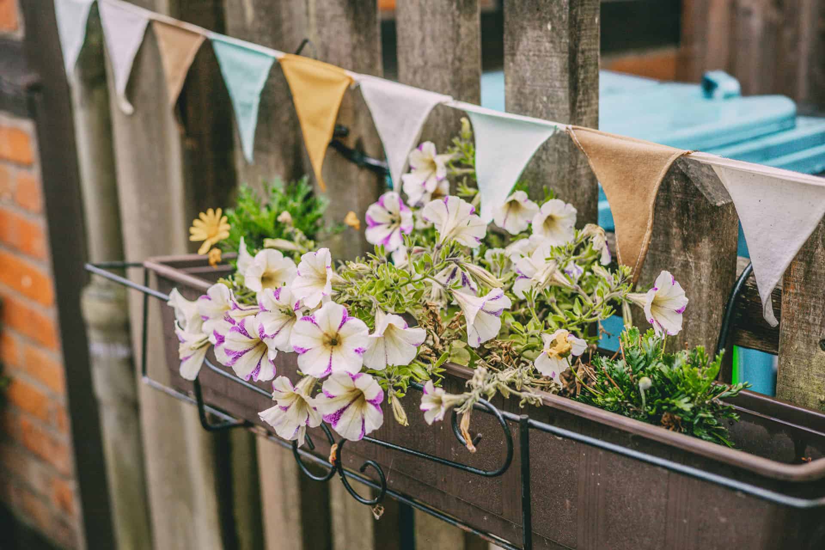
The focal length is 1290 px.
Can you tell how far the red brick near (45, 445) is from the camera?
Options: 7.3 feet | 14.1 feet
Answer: 7.3 feet
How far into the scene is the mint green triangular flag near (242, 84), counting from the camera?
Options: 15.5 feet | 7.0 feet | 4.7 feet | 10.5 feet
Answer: 4.7 feet
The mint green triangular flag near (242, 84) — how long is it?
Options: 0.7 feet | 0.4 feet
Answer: 0.4 feet
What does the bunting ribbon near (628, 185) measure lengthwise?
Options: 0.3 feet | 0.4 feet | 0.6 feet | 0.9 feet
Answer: 0.4 feet
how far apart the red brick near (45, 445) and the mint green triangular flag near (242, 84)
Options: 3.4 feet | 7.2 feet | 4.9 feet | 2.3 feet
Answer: 3.4 feet
